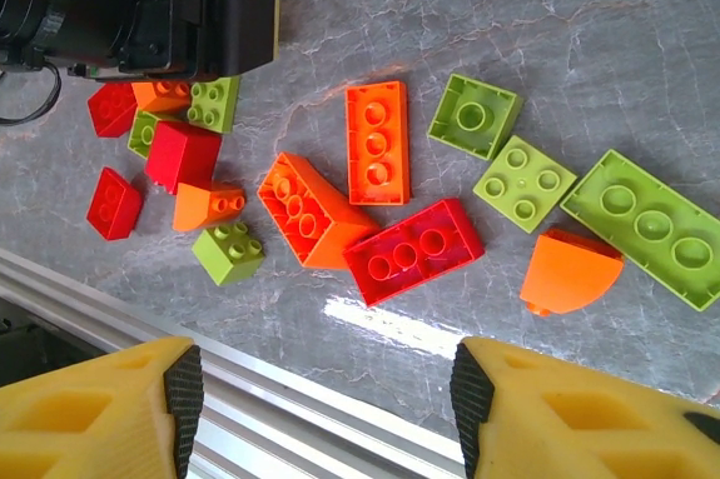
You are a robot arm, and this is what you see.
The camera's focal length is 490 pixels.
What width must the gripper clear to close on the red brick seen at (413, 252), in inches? Probably around 1.2 inches.
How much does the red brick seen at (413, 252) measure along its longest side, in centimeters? I make the red brick seen at (413, 252) about 6.6 centimeters.
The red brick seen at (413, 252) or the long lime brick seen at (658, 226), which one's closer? That would be the long lime brick.
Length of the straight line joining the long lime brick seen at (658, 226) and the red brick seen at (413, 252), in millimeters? My estimate is 104 millimeters.
